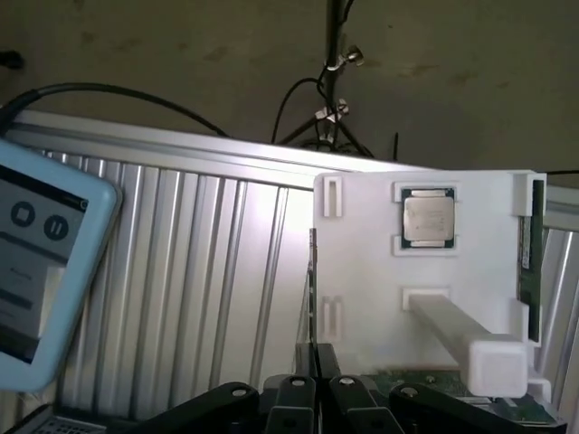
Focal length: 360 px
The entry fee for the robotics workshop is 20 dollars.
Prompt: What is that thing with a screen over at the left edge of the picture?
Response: A tablet-like touchscreen device

Prompt: Looking at this photo, what's the depth of the white holder at pixel (x=363, y=271)?
Response: about 32.6 cm

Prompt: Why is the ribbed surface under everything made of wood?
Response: It isn't wood; it looks like metal.

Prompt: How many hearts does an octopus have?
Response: An octopus has three hearts.

Prompt: What is the depth value of the ram at pixel (x=530, y=258)?
Response: about 29.7 cm

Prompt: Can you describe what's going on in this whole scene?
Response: A dark gripper reaches in from the bottom over a ribbed metallic surface. On the right is a white fixture holding a computer chip, with green circuit board showing near its lower edge, and on the left is a device with a screen. Behind the table, a stand and some black cables are on a plain floor.

Prompt: Guess how far the point at (x=175, y=41) is from the lens.
Response: about 120.6 cm

Prompt: Depth reading at the CPU chip at pixel (x=427, y=218)?
Response: about 30.7 cm

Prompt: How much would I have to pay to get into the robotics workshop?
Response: The entry fee is 20 dollars.

